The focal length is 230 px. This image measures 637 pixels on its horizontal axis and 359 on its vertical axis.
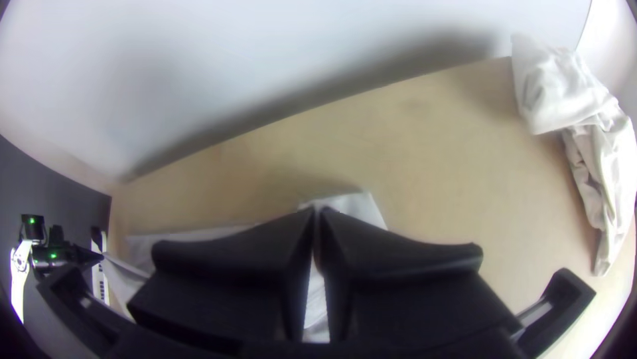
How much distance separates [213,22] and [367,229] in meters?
0.34

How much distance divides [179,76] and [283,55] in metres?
0.20

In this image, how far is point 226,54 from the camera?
0.33 metres

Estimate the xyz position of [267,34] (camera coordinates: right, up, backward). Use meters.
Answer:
(-0.080, 0.181, -0.309)

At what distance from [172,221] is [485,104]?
0.50 metres

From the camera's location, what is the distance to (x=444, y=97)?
228mm

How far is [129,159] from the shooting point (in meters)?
0.57

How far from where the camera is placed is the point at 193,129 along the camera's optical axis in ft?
1.63

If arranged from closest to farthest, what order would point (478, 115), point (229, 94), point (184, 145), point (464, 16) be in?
point (478, 115), point (464, 16), point (229, 94), point (184, 145)

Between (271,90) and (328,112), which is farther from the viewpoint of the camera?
(271,90)

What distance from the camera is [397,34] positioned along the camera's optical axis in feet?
1.06

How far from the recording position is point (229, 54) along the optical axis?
332mm

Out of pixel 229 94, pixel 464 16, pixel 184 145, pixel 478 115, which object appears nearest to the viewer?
pixel 478 115

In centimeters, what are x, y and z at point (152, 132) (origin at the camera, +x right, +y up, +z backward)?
(-43.3, 5.2, -47.7)

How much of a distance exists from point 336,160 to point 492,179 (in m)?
0.17

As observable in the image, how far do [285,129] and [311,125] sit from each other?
38 millimetres

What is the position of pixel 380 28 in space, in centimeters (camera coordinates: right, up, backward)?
(9.7, 19.7, -31.4)

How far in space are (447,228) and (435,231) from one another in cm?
1.2

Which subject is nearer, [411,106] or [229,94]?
[411,106]

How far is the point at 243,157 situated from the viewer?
31.4cm

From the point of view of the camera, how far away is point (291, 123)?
30.1 cm

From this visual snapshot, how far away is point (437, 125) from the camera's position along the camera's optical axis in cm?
22.0

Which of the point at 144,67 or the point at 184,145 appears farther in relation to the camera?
the point at 184,145
